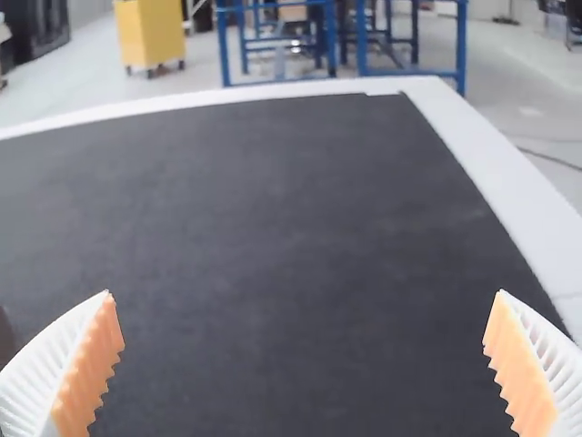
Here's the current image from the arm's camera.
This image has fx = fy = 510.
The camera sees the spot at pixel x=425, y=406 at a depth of 30.5 centimetres.
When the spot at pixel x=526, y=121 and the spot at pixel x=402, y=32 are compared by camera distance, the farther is the spot at pixel x=402, y=32.
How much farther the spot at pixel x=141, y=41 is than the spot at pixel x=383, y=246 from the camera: 329.9 centimetres.
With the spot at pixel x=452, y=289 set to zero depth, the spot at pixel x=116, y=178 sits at 25.7 centimetres.
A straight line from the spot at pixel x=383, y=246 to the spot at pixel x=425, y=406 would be 19.8 centimetres long.
